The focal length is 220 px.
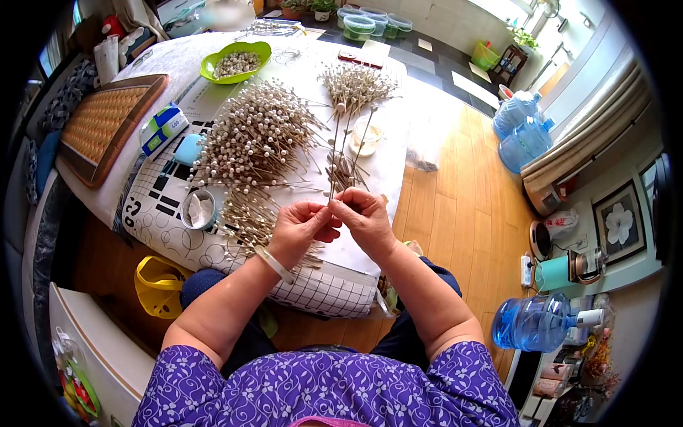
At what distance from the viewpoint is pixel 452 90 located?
138.2 cm

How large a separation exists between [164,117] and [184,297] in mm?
437

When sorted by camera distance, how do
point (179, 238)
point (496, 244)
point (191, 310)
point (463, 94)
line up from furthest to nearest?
point (463, 94) → point (496, 244) → point (179, 238) → point (191, 310)

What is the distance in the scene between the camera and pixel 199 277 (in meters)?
0.31

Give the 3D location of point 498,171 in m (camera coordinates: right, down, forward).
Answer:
(1.024, -0.246, 1.094)

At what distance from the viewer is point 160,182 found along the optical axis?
1.337ft

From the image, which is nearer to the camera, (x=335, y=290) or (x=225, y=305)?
(x=225, y=305)

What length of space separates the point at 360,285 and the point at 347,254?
0.218ft

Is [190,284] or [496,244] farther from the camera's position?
[496,244]

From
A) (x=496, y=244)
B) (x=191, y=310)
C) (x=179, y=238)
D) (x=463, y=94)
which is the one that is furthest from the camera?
(x=463, y=94)

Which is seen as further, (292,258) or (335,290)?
(335,290)

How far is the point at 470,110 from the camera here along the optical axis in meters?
1.27

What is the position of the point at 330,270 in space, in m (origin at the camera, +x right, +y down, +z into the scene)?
(-0.013, 0.113, 0.399)

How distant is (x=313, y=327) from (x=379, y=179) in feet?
1.95

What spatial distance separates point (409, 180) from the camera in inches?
38.08

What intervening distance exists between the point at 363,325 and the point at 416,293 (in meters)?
0.54

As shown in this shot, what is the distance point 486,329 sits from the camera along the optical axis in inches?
29.57

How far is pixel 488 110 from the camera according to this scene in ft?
4.47

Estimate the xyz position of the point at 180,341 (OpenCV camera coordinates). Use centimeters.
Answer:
(-21.2, 17.7, 19.6)

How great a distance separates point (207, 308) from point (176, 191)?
0.31m

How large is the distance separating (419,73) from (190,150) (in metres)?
1.73

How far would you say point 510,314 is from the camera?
2.211ft

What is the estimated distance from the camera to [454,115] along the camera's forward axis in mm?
1191
